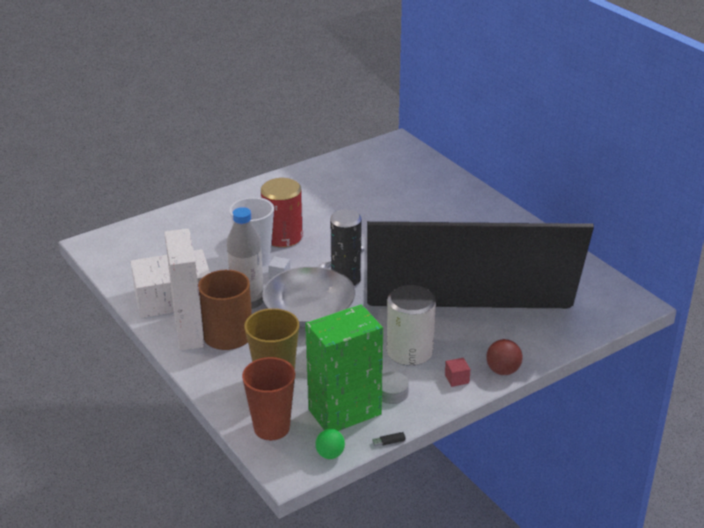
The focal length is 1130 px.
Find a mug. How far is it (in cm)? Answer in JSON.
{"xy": [224, 311], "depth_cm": 177.4}
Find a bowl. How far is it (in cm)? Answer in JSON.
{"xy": [309, 292], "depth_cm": 193.6}
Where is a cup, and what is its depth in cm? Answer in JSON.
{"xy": [273, 330], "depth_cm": 173.7}
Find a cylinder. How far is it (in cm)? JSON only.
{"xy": [394, 387], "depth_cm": 170.9}
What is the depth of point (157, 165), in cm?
391.9
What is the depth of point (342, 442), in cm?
160.0
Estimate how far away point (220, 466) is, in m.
2.73
